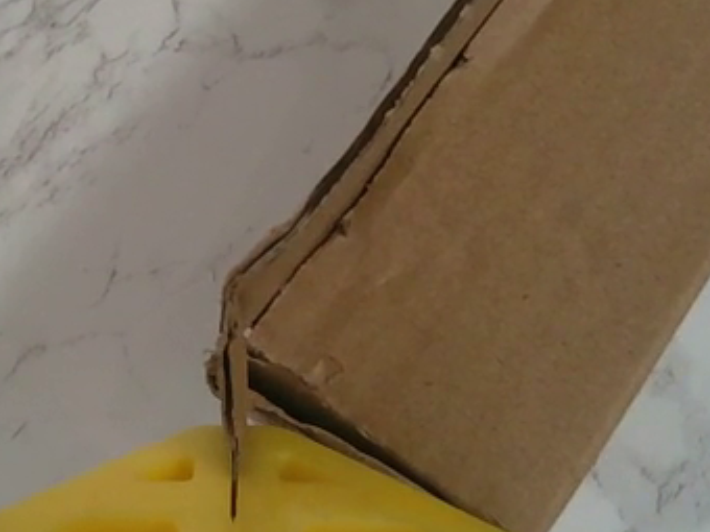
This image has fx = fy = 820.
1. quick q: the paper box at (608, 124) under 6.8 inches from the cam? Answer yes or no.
yes
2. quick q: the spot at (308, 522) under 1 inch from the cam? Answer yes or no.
no
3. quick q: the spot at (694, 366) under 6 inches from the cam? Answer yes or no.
no
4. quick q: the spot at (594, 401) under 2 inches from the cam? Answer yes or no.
no
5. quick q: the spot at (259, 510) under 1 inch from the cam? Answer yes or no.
no
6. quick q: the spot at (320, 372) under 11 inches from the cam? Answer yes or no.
yes
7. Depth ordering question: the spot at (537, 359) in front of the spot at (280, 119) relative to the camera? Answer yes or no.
yes
